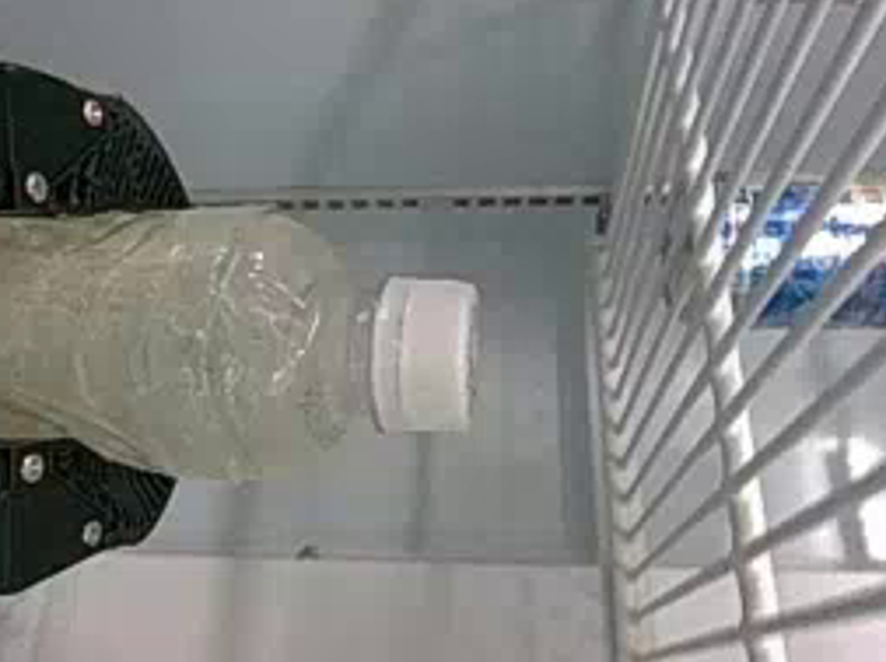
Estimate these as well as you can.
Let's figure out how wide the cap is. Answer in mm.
about 19 mm
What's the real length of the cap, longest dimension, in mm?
about 28 mm
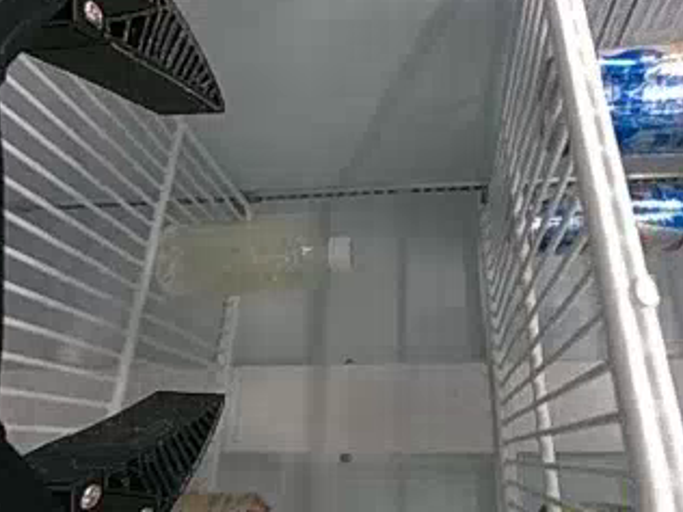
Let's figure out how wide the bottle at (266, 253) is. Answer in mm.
about 56 mm
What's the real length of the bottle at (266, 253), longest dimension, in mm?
about 153 mm
